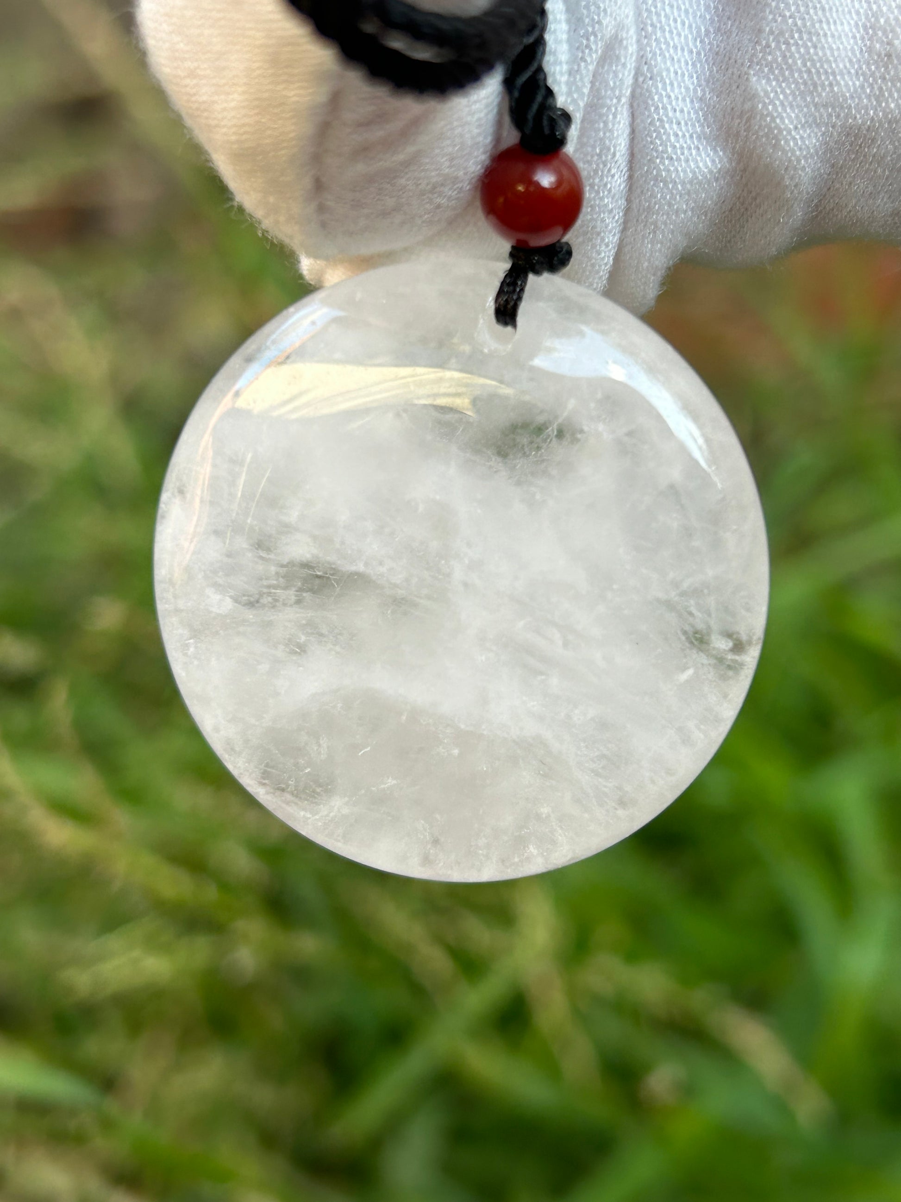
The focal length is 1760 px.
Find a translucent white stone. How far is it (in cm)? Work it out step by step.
Position in the image: (459, 572)
Endpoints: (247, 346), (675, 793)
Apparent size = sqrt((675 - 247)**2 + (793 - 346)**2) = 619 px
Actual size ~ 3.8 cm
Depth = focal length * actual size / apparent size = 1760 * 3.8 / 619 = 10.8 cm
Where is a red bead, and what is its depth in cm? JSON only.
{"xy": [532, 196], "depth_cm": 10.3}
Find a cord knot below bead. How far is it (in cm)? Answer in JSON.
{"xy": [522, 274], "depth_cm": 10.6}
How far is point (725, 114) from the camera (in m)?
0.110
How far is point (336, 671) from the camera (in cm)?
10.8
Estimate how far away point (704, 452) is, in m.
0.109
